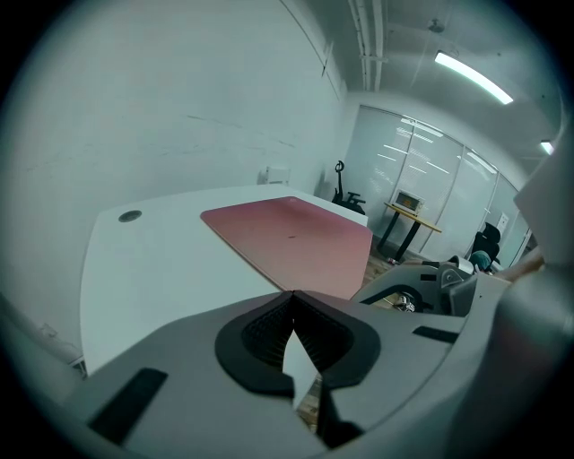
**Which one is less deep in the scene, the surface at (343, 183) or the surface at (267, 272)?**
The surface at (267, 272).

**what depth is the surface at (304, 254) at
(Unit: meters)**
0.271 m.

**How far is the surface at (219, 231) from where the picture was taken in meters?**
0.279 m.

**What is the distance between the surface at (267, 272) and the surface at (187, 188), measured point to point in meters?**
0.619 m.

**Estimate depth: the surface at (401, 260). (Unit: meters)**
1.828 m.

**Give me the range from the camera to the surface at (175, 163). (Unit: meters)**
0.451 m.

